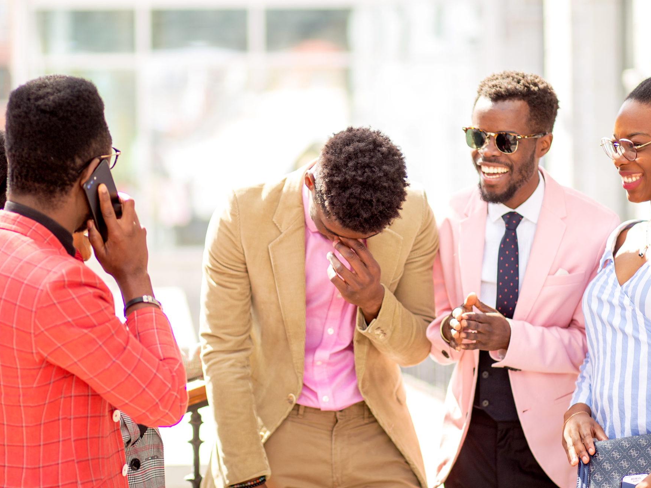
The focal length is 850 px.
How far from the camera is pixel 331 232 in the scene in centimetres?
266

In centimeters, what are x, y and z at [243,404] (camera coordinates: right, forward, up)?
(-26, 274, -52)

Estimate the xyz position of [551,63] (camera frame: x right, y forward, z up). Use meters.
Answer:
(3.18, 11.84, 2.54)

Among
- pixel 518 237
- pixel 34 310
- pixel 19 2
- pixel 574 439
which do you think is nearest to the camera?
pixel 34 310

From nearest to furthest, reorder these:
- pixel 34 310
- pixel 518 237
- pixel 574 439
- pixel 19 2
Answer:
pixel 34 310, pixel 574 439, pixel 518 237, pixel 19 2

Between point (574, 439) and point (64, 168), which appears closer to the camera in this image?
point (64, 168)

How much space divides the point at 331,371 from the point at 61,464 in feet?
3.38

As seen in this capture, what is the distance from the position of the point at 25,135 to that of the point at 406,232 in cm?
131

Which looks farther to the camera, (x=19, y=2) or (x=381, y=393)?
(x=19, y=2)

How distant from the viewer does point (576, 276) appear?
2879 millimetres

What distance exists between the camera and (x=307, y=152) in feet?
40.4

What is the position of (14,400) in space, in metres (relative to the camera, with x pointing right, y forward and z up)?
(-0.72, 1.99, -0.36)

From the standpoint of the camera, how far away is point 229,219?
2.82 metres

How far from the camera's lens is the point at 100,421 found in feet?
7.02

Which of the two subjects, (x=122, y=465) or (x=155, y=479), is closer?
(x=122, y=465)

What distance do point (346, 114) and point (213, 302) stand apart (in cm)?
1261

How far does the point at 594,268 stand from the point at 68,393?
5.89 feet

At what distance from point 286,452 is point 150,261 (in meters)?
12.8

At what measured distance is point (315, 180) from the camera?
8.79ft

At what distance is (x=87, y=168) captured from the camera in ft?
6.93

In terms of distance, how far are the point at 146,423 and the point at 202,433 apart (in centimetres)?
428

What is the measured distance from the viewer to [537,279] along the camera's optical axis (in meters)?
2.88

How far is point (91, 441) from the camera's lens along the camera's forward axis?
211cm
